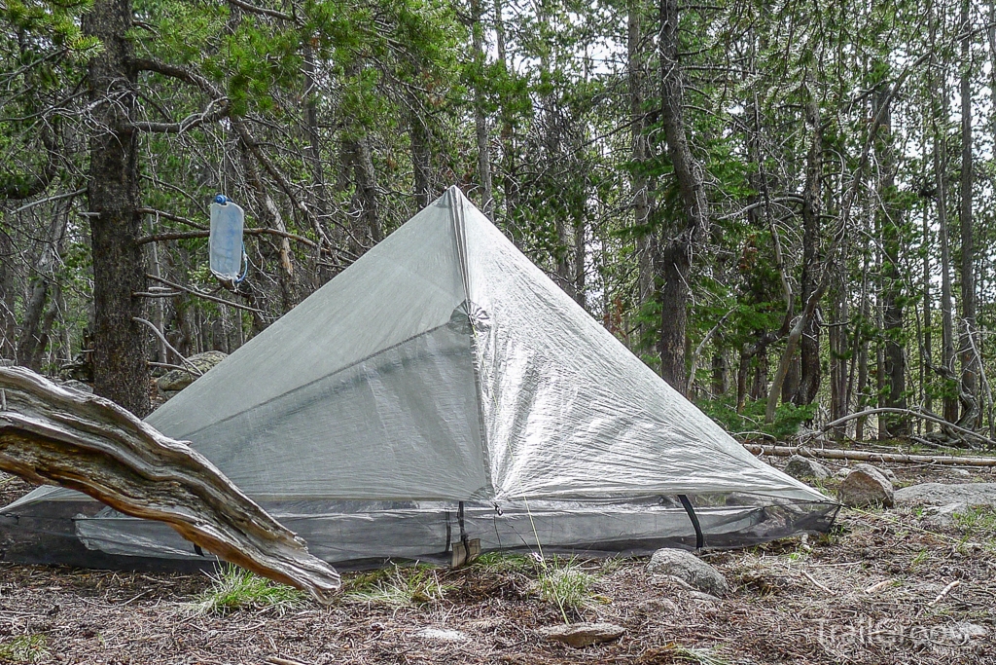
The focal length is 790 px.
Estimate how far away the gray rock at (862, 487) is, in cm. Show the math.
Endpoints: (838, 490), (893, 490)
Physical size ≈ 33.3 cm
Size in pixels = 893 − 838 = 55 px
Depth = focal length × physical size / size in pixels = 790 × 33.3 / 55 = 478.3 cm
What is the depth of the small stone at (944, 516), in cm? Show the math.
Endpoints: (927, 518), (966, 511)
Physical size ≈ 22.1 cm
Size in pixels = √((966 − 927)² + (518 − 511)²) = 40 px
Depth = focal length × physical size / size in pixels = 790 × 22.1 / 40 = 436.5 cm
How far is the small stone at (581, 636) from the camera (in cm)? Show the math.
Endpoints: (537, 633), (624, 633)
Physical size ≈ 28.8 cm
Size in pixels = 624 − 537 = 87 px
Depth = focal length × physical size / size in pixels = 790 × 28.8 / 87 = 261.5 cm
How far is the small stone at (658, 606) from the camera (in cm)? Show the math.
Endpoints: (639, 606), (677, 608)
Physical size ≈ 14.2 cm
Size in pixels = √((677 − 639)² + (608 − 606)²) = 38 px
Depth = focal length × physical size / size in pixels = 790 × 14.2 / 38 = 295.2 cm
